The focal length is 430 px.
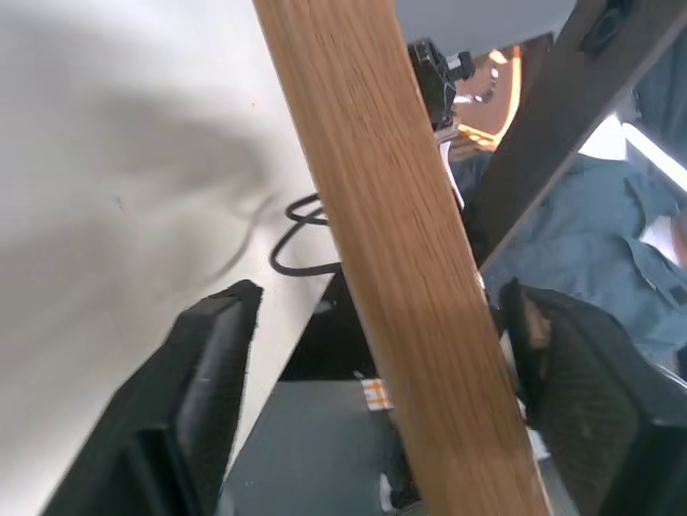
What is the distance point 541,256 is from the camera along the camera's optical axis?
855mm

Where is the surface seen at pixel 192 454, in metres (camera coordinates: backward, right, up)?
(-0.063, -0.023, -0.029)

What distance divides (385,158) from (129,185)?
0.166m

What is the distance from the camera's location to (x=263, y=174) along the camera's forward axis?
36.8cm

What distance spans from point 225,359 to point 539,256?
34.73 inches

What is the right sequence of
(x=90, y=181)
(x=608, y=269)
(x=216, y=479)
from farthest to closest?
(x=608, y=269) > (x=90, y=181) > (x=216, y=479)

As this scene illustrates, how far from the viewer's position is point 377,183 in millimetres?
89

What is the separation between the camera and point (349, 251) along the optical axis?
89 mm

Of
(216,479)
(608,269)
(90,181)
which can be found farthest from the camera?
(608,269)

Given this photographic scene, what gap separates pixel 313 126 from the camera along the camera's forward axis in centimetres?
9.0

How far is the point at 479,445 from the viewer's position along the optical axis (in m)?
0.085

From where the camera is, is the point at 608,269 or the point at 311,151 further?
the point at 608,269

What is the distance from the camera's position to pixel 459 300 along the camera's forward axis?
8.6cm

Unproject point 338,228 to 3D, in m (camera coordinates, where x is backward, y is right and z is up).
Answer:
(-0.090, -0.001, 0.007)

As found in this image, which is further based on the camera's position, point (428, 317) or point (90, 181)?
point (90, 181)

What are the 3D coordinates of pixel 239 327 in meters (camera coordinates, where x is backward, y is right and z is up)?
(-0.089, -0.022, -0.014)

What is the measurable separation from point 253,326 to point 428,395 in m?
0.044

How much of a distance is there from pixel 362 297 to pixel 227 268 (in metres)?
0.211

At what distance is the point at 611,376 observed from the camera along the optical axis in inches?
2.46

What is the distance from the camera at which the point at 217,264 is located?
0.272m

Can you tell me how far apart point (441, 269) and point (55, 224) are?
15.3 cm

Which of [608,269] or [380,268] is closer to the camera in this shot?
[380,268]

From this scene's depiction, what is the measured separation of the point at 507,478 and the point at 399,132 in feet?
0.247
